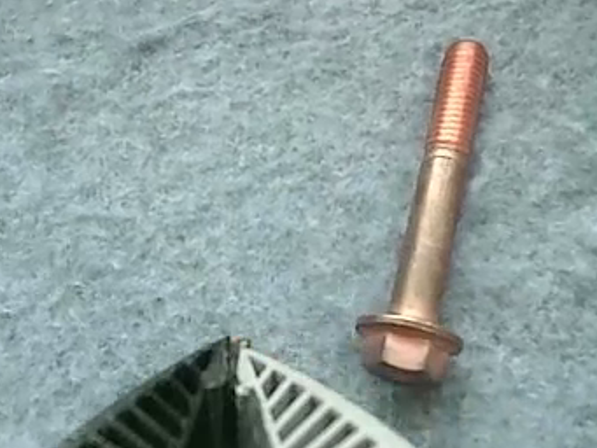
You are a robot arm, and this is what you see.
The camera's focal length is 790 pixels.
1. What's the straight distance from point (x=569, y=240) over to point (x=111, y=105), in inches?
4.4
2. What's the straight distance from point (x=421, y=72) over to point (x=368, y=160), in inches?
0.9
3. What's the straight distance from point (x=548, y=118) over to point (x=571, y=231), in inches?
1.0
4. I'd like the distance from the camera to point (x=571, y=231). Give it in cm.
16.0
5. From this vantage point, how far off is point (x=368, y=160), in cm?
17.5
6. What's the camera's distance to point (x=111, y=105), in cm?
19.5
